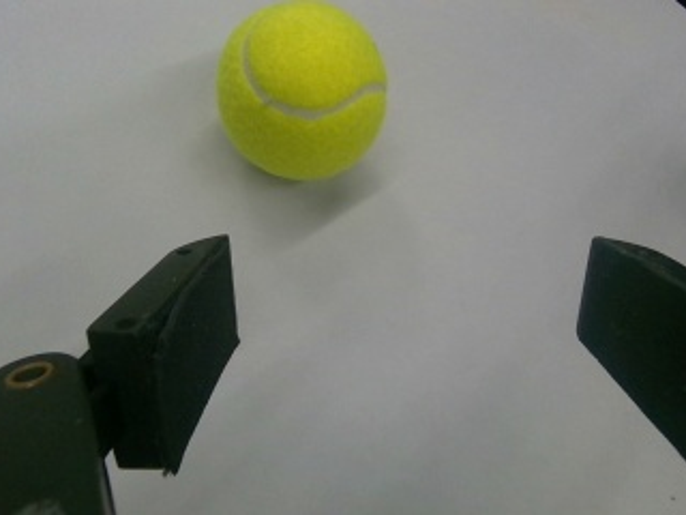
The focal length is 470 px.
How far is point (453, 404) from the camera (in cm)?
18.4
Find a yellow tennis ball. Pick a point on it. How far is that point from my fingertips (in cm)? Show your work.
Where the fingertips would meet: pixel (401, 266), depth ≈ 11.2 cm
Yellow tennis ball: pixel (301, 69), depth ≈ 15.2 cm
Forward = object depth − fingertip depth = 15.2 − 11.2 = 4.0 cm
Right of the fingertips ≈ -2.9 cm
Down from the fingertips ≈ -6.3 cm
Distance = √(forward² + right² + down²) = √(4.0² + (-2.9)² + (-6.3)²) = 8.0 cm
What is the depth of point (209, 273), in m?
0.09
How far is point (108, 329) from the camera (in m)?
0.07
